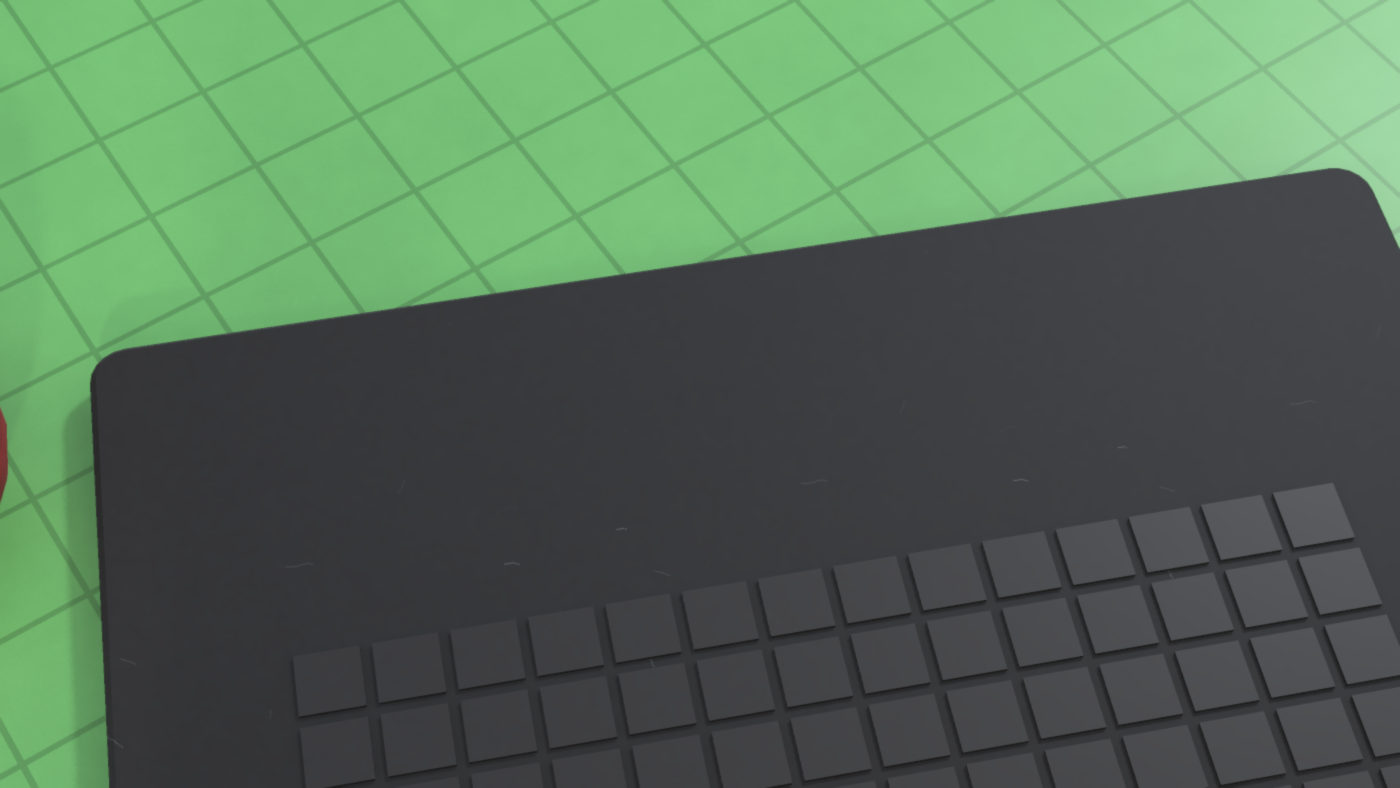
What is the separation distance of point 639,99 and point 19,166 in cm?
17.8

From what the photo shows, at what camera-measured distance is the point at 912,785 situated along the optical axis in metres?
0.505

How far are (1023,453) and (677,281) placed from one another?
10.4 cm

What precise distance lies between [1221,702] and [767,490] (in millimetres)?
122

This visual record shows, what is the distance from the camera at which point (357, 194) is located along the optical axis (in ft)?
2.016

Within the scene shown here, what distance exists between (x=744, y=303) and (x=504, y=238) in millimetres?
74

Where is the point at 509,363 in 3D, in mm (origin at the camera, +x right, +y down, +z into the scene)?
(-50, -8, 569)

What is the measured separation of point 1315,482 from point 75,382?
1.067 feet

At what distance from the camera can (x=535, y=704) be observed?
516 mm

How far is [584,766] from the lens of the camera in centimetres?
50.6

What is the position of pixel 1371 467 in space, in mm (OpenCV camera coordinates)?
(171, 19, 554)

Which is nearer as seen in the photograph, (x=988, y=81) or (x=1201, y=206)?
(x=1201, y=206)

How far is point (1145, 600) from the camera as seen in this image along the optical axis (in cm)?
53.3

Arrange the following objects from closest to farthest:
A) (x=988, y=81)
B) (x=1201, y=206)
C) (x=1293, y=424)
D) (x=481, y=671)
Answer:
(x=481, y=671)
(x=1293, y=424)
(x=1201, y=206)
(x=988, y=81)

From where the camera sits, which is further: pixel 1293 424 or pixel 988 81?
pixel 988 81

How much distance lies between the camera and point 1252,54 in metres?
0.646

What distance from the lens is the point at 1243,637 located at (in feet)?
1.731

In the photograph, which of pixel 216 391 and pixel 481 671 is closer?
pixel 481 671

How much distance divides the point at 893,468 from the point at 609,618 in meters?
0.084

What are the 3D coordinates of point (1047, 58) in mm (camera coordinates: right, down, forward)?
(103, -100, 645)

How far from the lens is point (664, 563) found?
0.537 m

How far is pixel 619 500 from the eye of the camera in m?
0.547

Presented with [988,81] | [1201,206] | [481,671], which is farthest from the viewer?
[988,81]
